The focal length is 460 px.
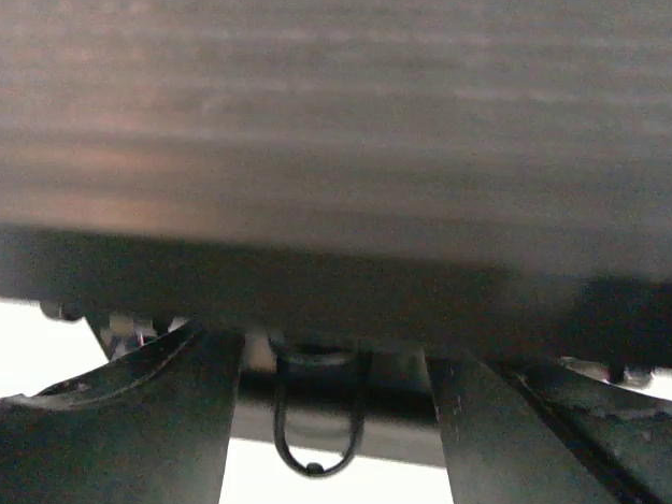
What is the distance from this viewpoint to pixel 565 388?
7.5cm

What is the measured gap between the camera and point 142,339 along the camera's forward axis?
136mm

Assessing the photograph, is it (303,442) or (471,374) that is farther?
(303,442)

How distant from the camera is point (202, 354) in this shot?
0.10 meters

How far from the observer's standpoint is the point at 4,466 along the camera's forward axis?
47mm

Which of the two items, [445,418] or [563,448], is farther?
[445,418]

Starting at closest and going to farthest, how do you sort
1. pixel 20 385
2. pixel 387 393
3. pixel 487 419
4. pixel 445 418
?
pixel 487 419, pixel 445 418, pixel 387 393, pixel 20 385

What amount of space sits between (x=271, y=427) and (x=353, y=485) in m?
0.04

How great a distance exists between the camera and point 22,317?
0.567ft

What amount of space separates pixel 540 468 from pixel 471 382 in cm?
3.3

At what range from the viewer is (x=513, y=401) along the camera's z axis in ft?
0.25

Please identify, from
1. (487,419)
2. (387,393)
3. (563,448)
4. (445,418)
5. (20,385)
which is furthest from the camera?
(20,385)

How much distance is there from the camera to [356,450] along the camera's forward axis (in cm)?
14.0

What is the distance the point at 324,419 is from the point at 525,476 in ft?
0.25

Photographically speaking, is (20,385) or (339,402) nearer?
(339,402)

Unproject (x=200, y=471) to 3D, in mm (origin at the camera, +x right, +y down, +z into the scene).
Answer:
(-30, 49, 103)

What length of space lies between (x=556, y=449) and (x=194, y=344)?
7.4 cm

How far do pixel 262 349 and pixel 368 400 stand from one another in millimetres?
36

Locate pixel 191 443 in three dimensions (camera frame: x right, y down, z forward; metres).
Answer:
(-0.030, 0.040, 0.097)

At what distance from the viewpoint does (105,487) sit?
2.48 inches

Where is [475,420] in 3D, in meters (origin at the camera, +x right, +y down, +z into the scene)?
(0.029, 0.035, 0.097)

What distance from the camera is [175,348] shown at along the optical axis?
3.87 inches

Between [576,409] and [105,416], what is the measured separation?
0.06 meters
